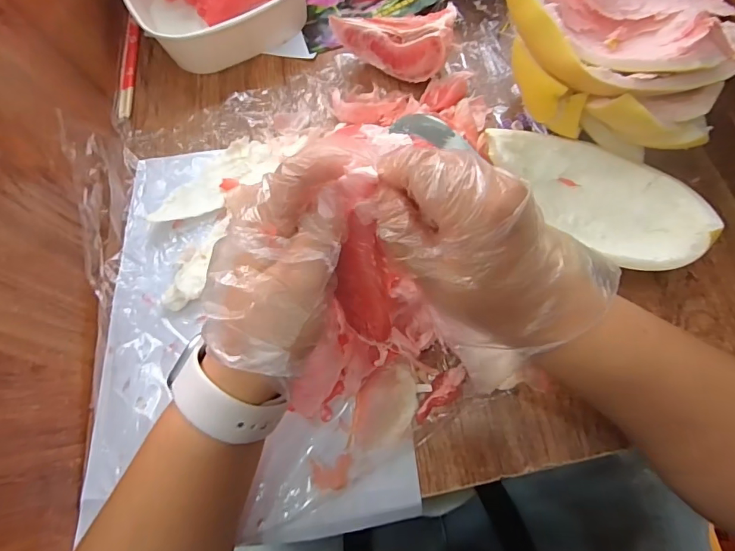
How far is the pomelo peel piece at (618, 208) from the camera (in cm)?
32.5
